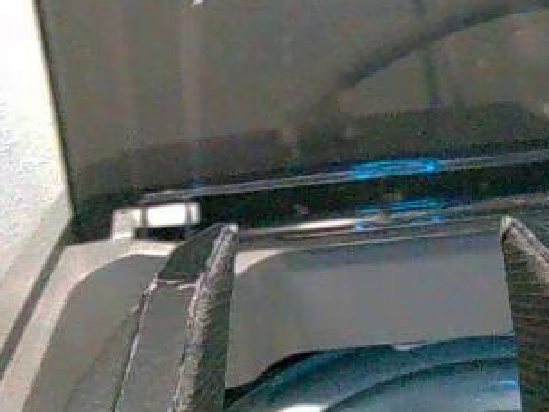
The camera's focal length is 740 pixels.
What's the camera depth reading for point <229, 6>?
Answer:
about 381 millimetres
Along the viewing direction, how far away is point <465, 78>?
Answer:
about 403 millimetres
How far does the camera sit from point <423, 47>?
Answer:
about 395 millimetres
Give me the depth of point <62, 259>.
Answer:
about 377 millimetres
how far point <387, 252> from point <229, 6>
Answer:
about 154 millimetres
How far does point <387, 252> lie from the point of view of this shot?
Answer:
about 397 millimetres
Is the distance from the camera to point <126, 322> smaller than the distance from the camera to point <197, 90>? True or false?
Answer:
true
